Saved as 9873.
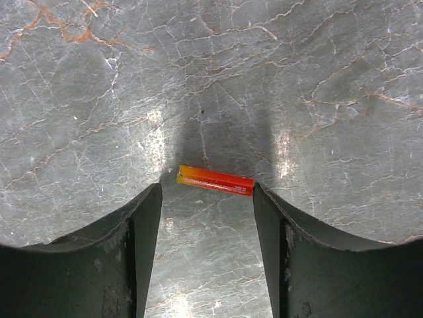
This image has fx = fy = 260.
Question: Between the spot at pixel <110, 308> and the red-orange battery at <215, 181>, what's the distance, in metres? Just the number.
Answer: 0.083

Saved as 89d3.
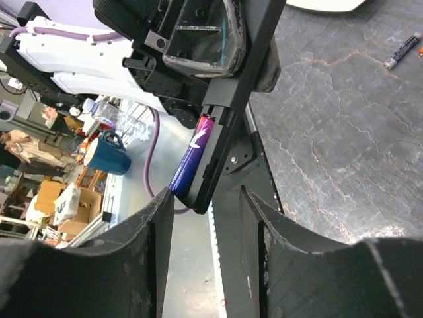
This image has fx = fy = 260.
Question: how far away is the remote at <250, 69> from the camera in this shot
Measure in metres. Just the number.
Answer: 0.125

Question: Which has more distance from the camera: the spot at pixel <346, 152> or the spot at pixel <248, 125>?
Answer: spot at pixel <248, 125>

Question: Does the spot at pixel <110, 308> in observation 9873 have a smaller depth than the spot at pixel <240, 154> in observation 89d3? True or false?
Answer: true

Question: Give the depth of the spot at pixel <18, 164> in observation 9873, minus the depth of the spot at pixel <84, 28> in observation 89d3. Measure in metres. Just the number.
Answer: -0.186

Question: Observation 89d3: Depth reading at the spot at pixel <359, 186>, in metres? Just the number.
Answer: 0.272

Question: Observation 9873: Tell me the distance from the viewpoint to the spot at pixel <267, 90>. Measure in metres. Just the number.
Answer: 0.140

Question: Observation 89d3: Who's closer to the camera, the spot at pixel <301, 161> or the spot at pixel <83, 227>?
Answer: spot at pixel <301, 161>

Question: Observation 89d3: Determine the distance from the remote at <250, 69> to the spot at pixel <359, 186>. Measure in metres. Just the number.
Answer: 0.215

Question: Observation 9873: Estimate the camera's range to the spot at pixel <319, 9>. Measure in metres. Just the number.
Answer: 0.130

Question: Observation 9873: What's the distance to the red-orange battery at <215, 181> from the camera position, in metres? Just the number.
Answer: 0.145

